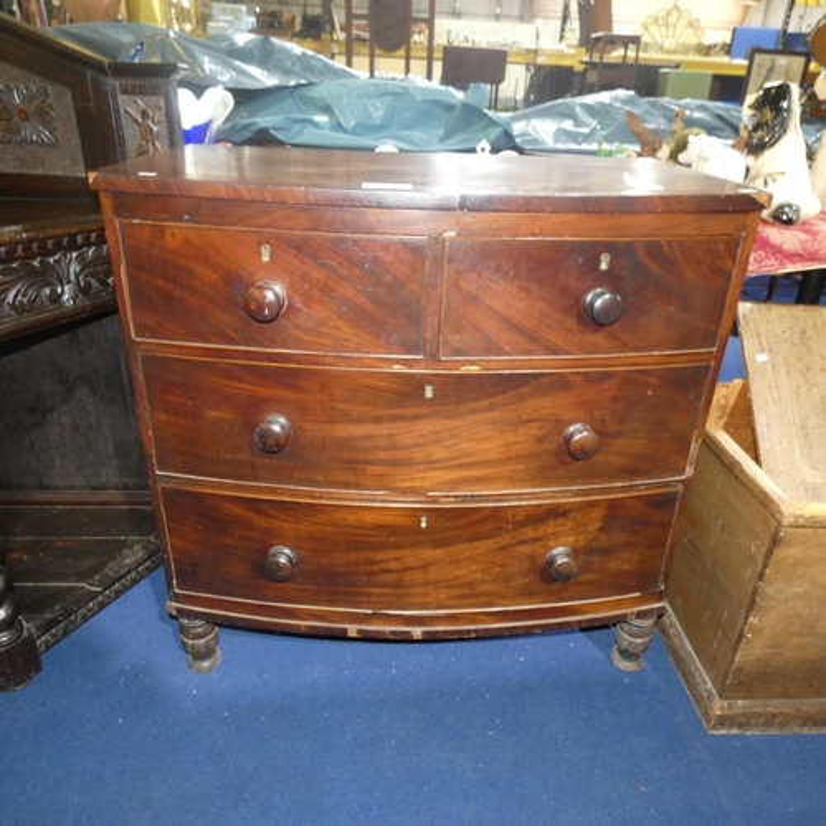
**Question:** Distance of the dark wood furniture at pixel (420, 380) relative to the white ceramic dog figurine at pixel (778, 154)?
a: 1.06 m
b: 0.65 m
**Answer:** a: 1.06 m

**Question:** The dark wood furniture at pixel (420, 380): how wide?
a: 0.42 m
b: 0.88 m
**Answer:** b: 0.88 m

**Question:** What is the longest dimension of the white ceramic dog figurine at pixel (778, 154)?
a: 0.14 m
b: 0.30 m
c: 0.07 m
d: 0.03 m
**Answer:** b: 0.30 m

